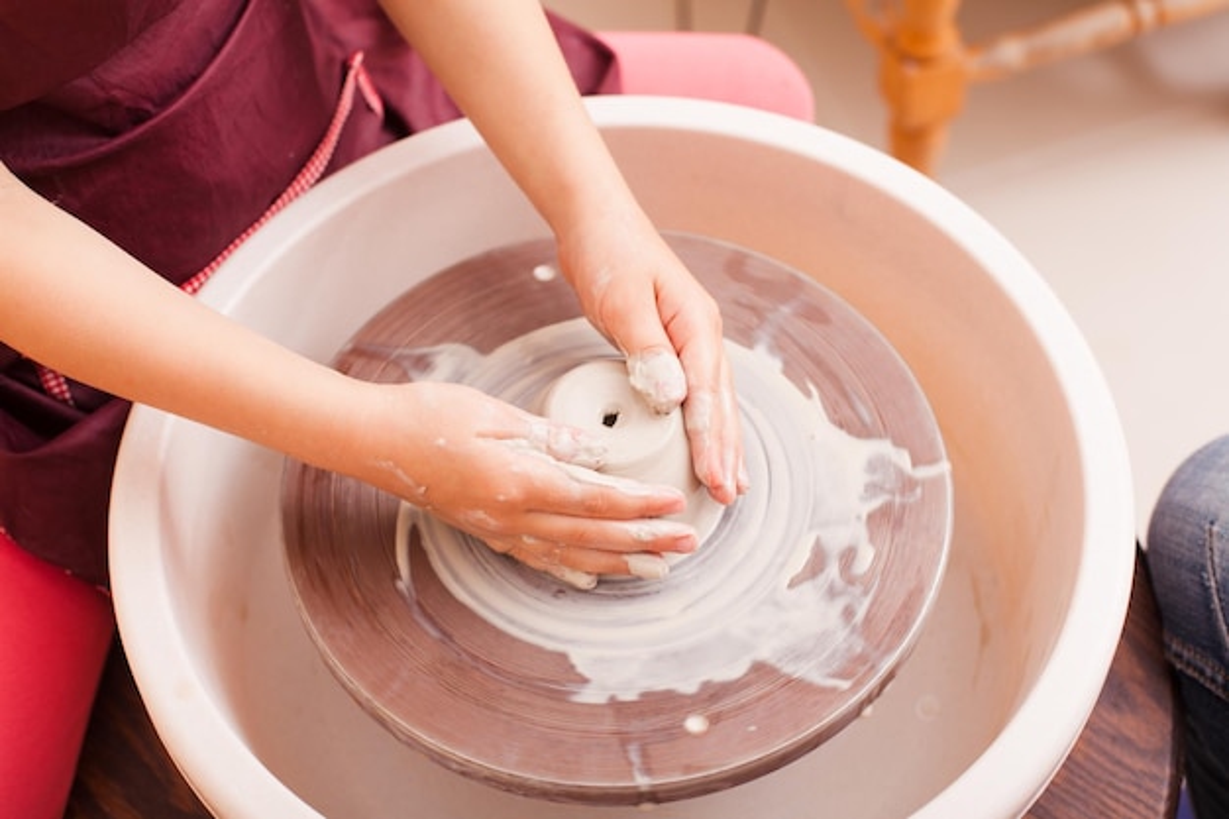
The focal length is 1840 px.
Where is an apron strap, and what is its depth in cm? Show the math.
Position in the image: (279, 205)
Endpoints: (55, 397), (374, 87)
Span in pixels = sqrt((374 - 55)^2 + (397 - 87)^2) = 445 px
Physical span ≈ 22.1 cm
Depth = focal length * physical span / span in pixels = 1840 * 22.1 / 445 = 91.4 cm
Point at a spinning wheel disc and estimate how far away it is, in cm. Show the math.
Position in the image: (637, 643)
Endpoints: (307, 619), (949, 490)
Span in pixels = sqrt((949 - 307)^2 + (619 - 490)^2) = 655 px
Physical span ≈ 28.3 cm
Depth = focal length * physical span / span in pixels = 1840 * 28.3 / 655 = 79.5 cm
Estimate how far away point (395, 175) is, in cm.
90.5
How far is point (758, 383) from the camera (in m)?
0.86
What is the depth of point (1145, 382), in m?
1.31
